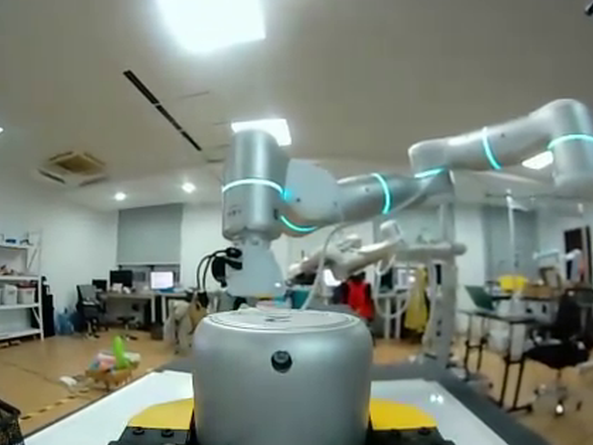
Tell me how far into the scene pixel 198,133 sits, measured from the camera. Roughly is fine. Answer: roughly 3.3 metres
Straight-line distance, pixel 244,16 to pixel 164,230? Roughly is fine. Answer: roughly 4.3 metres
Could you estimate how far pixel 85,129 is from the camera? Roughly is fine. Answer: roughly 2.7 metres
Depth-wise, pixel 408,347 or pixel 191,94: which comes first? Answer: pixel 191,94
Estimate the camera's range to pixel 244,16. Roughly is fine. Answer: roughly 1.6 metres
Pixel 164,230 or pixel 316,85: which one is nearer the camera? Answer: pixel 316,85
